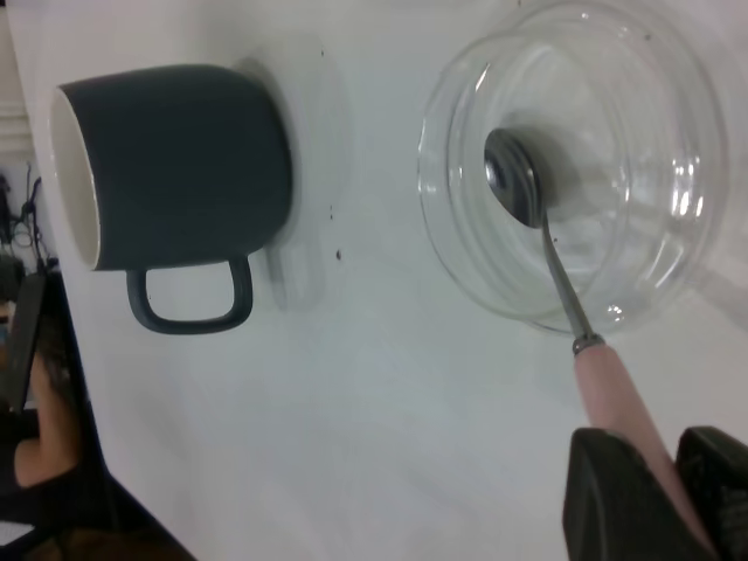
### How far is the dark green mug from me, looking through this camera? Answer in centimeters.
Roughly 29.3 centimeters

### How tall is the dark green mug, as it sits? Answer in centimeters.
Roughly 8.9 centimeters

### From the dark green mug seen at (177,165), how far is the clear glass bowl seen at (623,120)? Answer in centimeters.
Roughly 18.2 centimeters

